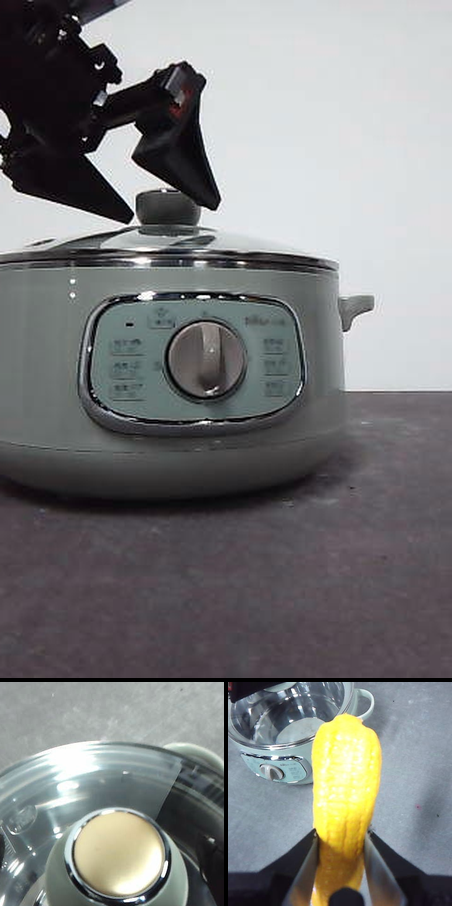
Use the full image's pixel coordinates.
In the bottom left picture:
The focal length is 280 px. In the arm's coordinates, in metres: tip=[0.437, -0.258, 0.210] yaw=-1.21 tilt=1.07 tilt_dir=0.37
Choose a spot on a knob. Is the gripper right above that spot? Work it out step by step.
Knob: at (119, 868)
Spot straight below the gripper: (100, 842)
Offset right in the picture ≈ 0.008 m
Offset up in the picture ≈ -0.014 m
Picture right, in the arm's axes = (cos(yaw), sin(yaw)) = (cos(-1.21), sin(-1.21)) = (0.353, -0.936)
Picture up, in the arm's axes = (-sin(yaw), cos(yaw)) = (0.936, 0.353)
Move = offset right × picture right + offset up × picture up = 0.008 × (0.353, -0.936) + (-0.014) × (0.936, 0.353) = (-0.010, -0.012) m
Target = tip + move = (0.437, -0.258) + (-0.010, -0.012) = (0.427, -0.270) m
Length of the move = √((-0.010)² + (-0.012)²) = 0.016 m
Lined up (within 0.02 m)? 0.016 < 0.02, so yes
